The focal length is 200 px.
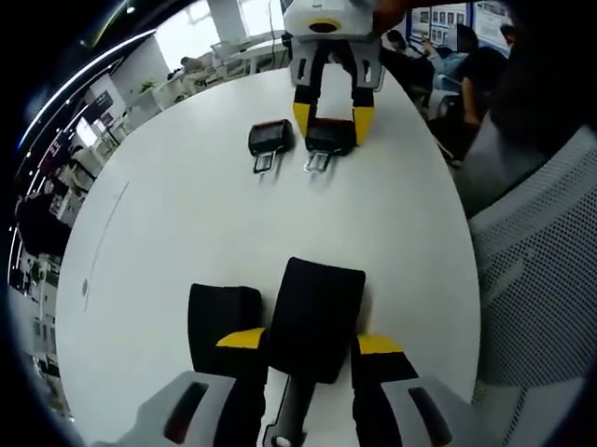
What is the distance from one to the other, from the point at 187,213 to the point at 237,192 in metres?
0.07

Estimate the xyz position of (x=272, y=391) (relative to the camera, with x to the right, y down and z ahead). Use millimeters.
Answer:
(-27, 113, 114)

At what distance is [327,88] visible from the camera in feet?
0.94

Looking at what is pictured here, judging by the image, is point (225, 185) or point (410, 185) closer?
point (410, 185)

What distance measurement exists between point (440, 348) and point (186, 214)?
0.28 m

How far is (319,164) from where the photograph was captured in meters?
0.19

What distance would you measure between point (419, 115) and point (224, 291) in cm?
33.0

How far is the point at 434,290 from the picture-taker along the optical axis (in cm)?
12.9

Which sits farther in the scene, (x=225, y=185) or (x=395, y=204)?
(x=225, y=185)

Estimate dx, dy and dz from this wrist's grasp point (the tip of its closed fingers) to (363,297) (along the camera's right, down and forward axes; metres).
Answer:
(0.036, -0.016, 0.021)

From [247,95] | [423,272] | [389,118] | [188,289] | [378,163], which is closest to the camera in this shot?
[423,272]

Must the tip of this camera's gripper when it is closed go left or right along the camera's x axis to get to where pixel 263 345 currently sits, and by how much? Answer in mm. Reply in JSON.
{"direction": "left", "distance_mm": 28}

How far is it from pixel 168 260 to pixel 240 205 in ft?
0.33

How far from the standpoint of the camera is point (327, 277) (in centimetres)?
11.8

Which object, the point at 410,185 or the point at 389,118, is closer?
the point at 410,185

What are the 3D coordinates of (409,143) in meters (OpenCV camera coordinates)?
(0.121, -0.114, 0.197)

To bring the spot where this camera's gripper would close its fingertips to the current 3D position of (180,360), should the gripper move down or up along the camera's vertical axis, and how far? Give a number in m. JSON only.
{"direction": "down", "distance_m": 0.053}

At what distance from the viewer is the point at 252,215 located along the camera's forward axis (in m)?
0.18

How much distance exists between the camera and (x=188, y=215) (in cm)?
19.4

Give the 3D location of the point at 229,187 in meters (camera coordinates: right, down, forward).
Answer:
(-0.087, -0.056, 0.201)

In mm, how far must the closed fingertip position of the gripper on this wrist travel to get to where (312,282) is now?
32

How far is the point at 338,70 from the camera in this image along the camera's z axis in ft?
1.11

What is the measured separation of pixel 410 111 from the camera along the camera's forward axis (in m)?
0.23

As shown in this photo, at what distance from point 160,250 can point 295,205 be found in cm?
16.3

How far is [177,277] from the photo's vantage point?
16.4 cm

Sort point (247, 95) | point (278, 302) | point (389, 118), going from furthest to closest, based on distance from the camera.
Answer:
point (247, 95), point (389, 118), point (278, 302)

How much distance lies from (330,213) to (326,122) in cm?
11.6
